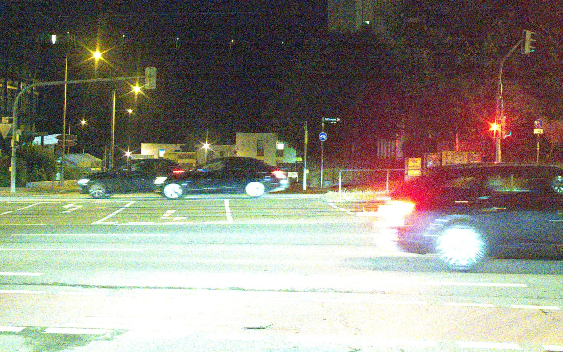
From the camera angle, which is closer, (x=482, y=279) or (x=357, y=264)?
(x=482, y=279)

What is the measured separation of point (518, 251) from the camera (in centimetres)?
1445

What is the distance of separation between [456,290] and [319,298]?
6.19ft

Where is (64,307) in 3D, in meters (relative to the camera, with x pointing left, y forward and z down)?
(2.17, 10.92, 1.31)

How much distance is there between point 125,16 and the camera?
31.3 m

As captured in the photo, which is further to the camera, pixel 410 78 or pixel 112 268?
pixel 410 78

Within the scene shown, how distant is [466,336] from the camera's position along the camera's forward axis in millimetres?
9728

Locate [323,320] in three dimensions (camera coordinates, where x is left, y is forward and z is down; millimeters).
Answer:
(-398, 10400, 1367)

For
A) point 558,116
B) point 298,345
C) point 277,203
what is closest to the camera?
point 298,345

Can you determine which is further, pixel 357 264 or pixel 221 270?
pixel 357 264

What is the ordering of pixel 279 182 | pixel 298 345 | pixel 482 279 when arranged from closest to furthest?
pixel 298 345 → pixel 482 279 → pixel 279 182

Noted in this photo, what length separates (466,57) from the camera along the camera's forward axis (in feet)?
171

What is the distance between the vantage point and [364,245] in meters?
14.8

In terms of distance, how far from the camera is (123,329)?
962 cm

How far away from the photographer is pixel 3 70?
6748cm

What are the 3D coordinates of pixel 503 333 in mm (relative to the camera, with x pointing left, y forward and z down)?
(-2005, 9840, 1414)

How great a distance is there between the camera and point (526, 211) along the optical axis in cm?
1444

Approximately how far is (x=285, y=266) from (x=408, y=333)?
5.66 meters

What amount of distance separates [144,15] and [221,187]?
7.59m

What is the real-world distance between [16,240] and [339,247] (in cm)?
580

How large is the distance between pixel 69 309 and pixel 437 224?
18.9ft

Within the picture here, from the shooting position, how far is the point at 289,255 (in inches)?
660

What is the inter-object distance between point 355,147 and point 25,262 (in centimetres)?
4604
